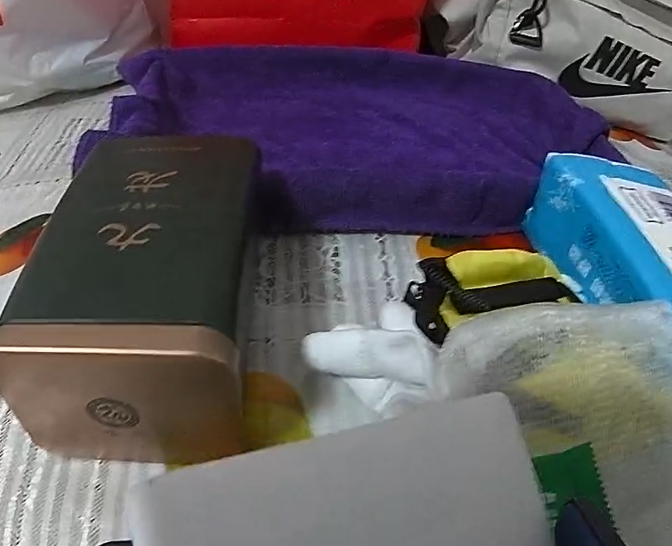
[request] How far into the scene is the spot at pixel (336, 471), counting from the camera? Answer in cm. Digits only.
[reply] 8.5
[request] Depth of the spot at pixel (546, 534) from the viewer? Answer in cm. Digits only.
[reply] 9.3
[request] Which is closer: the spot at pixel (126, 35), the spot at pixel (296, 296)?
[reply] spot at pixel (296, 296)
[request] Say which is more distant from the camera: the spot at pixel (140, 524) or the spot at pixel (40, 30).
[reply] spot at pixel (40, 30)
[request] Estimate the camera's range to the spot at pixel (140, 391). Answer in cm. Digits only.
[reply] 13.6
